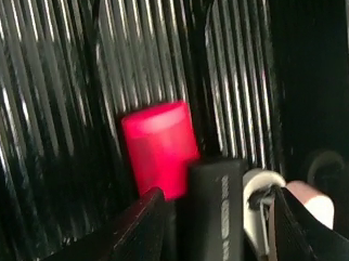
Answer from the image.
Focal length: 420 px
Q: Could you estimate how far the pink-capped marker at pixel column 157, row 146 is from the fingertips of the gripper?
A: 3.3 centimetres
